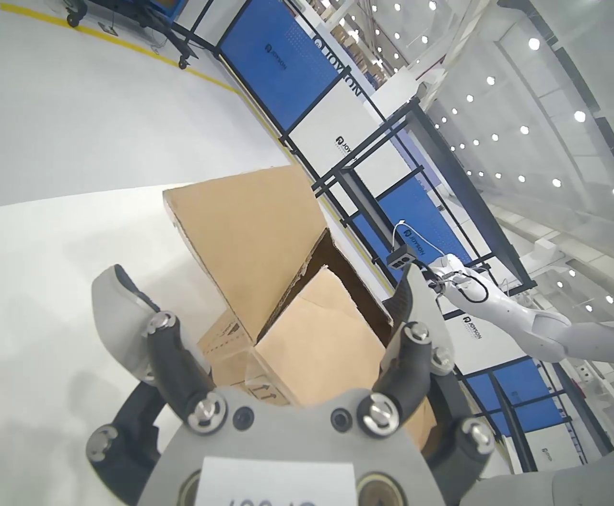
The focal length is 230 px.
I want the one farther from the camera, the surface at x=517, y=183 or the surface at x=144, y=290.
The surface at x=517, y=183.
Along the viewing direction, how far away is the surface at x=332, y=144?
Approx. 2.8 m.
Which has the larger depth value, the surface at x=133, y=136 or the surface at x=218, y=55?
The surface at x=218, y=55.
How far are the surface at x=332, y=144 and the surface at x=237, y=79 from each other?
Approx. 1.6 m.
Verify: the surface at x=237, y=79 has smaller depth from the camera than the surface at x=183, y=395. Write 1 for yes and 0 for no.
0
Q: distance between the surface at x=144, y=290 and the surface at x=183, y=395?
Approx. 0.3 m.
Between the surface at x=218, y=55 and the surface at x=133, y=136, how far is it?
Approx. 2.7 m.
